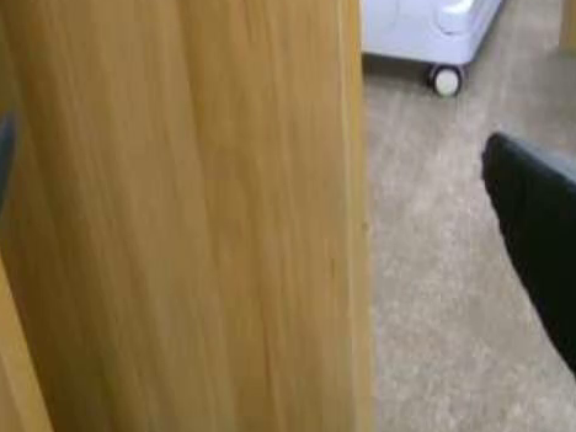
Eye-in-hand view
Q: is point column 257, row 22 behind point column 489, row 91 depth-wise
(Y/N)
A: N
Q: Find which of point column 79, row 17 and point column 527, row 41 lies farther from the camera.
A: point column 527, row 41
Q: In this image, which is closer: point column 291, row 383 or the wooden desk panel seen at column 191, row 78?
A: the wooden desk panel seen at column 191, row 78
